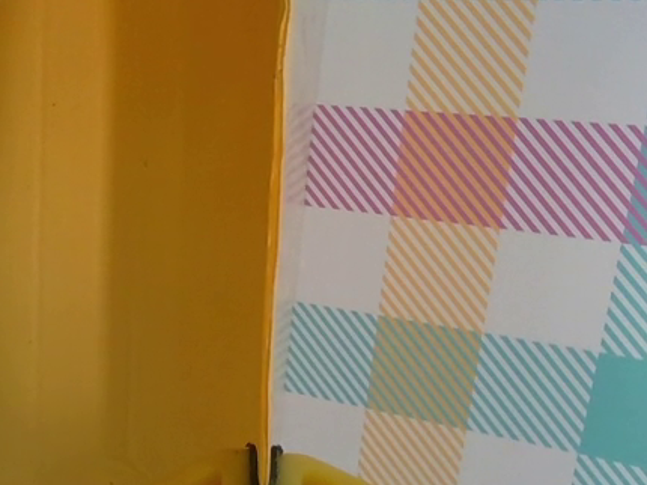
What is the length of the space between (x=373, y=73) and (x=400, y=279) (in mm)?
175

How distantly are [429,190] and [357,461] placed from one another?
0.838 feet

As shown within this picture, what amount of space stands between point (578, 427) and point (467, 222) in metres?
0.19

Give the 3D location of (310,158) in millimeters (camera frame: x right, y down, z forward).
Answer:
(-12, -73, 523)

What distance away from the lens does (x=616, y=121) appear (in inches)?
18.52

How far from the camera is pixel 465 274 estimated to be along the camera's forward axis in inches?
19.96

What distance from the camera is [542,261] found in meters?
0.49

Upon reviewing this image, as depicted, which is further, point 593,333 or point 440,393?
point 440,393

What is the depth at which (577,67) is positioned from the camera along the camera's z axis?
47.2 cm

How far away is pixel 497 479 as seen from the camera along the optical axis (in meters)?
0.52

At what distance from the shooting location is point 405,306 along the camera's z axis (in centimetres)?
52.1

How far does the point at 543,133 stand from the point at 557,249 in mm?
91

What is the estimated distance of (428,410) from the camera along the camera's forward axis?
20.77 inches

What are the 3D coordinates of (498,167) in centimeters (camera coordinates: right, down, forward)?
(13.8, -5.9, 49.2)

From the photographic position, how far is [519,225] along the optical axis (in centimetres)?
49.3

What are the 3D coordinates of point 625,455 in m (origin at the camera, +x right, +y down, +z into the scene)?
(0.241, 0.172, 0.497)

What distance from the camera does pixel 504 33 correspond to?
18.88 inches

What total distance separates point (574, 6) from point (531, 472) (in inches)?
14.67

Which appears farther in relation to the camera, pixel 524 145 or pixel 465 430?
pixel 465 430

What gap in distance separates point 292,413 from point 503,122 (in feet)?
1.03
